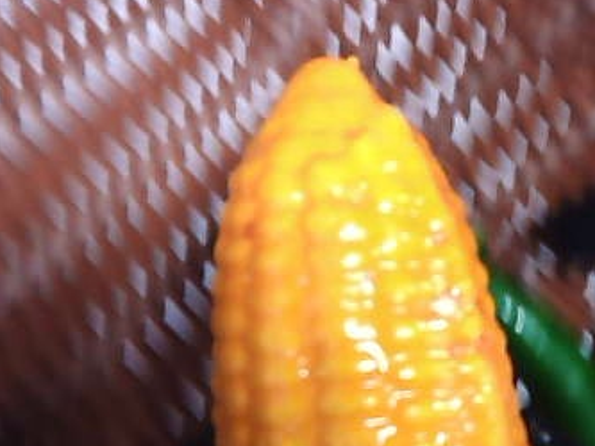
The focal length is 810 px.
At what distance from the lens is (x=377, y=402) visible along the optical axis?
0.320ft

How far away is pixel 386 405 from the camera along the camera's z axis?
9.7cm

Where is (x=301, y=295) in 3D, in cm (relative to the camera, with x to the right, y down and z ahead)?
(0.0, 0.9, 10.2)

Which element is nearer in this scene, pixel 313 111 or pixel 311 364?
pixel 311 364

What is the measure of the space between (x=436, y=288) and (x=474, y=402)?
0.61 inches

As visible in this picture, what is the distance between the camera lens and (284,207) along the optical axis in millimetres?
106

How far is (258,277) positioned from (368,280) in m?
0.01

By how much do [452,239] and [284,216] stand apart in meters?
0.02

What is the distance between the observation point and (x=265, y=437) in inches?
3.92

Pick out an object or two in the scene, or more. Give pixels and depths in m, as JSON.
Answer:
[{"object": "corn", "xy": [368, 418], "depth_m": 0.097}]

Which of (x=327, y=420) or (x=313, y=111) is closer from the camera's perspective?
(x=327, y=420)

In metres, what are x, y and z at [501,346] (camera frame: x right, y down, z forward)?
(0.029, 0.017, 0.111)

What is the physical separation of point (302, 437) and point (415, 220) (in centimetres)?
3.2

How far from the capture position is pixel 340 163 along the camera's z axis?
11.0 centimetres

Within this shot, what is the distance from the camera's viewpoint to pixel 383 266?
4.06 inches

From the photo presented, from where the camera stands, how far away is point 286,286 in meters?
0.10

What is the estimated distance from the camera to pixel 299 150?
11.3 centimetres
